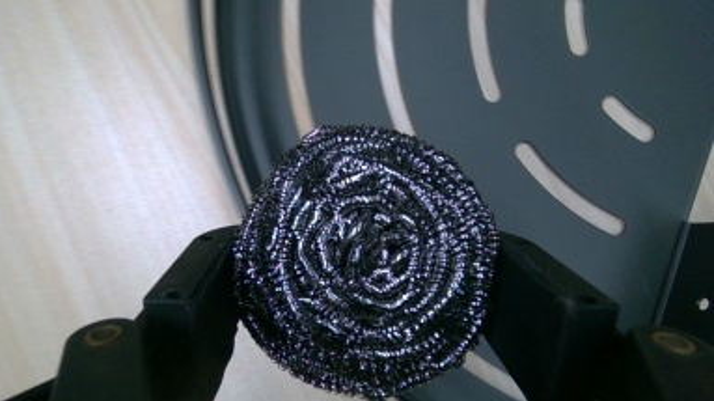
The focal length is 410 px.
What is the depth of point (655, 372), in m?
0.056
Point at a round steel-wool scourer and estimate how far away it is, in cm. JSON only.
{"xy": [366, 247], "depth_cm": 7.6}
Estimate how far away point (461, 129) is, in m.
0.170
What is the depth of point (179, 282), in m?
0.073
